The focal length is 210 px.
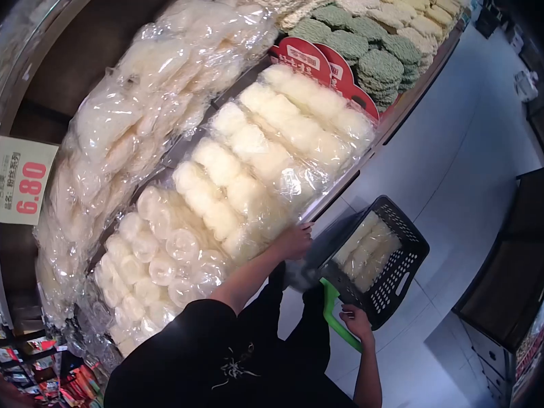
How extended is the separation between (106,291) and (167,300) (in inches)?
11.67

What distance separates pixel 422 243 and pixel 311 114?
80.0cm

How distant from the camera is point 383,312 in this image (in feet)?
2.350

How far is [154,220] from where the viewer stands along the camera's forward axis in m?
0.511

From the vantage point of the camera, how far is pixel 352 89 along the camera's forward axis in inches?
18.37

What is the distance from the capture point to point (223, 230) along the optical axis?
1.888 feet

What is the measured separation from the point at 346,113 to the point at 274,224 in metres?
0.362

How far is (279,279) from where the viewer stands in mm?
1351

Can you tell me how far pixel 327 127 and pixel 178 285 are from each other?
584 millimetres

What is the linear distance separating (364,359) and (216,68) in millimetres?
858

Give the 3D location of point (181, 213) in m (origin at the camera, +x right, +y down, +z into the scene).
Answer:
(-0.266, 0.027, 0.578)

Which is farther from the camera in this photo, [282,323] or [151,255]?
[282,323]

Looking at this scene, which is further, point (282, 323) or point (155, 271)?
point (282, 323)

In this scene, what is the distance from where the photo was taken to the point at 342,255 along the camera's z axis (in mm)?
1045

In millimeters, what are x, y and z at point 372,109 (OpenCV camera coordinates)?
(267, -251, 466)

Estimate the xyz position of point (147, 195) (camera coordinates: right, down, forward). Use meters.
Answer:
(-0.373, -0.029, 0.550)

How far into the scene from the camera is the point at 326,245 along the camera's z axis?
1333 millimetres

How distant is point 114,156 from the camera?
403 millimetres

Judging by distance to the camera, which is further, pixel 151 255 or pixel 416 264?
pixel 416 264

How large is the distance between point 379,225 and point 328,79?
86.2cm

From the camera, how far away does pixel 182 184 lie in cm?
61.1
